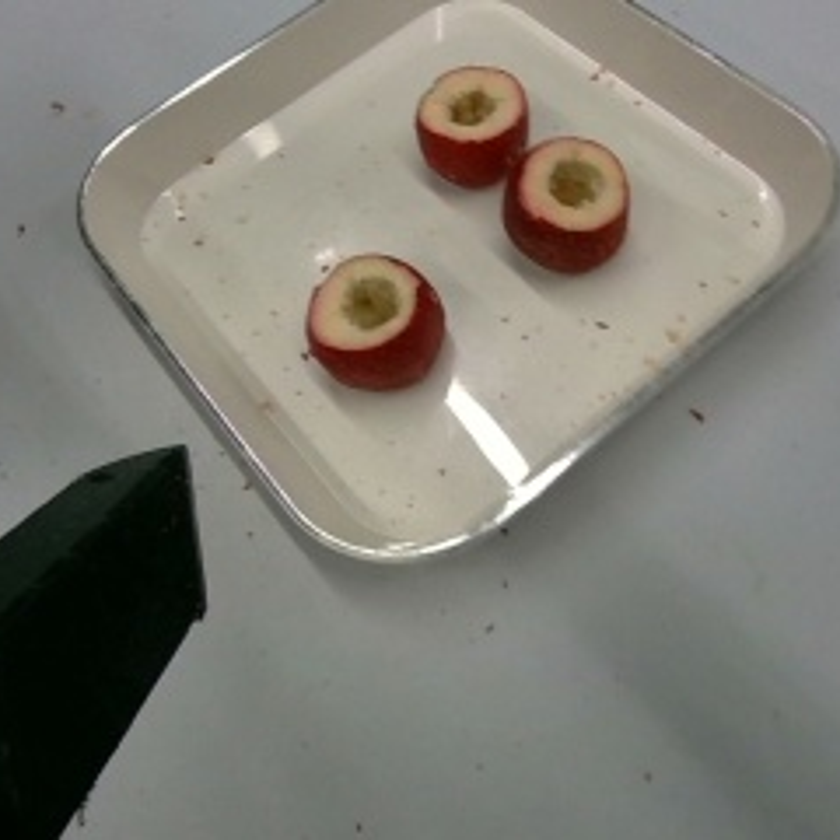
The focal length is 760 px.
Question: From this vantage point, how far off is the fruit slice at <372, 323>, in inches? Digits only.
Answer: 6.6

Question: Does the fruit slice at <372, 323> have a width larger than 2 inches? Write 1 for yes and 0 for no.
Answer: 0

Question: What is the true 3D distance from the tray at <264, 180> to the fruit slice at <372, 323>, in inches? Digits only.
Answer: 2.9

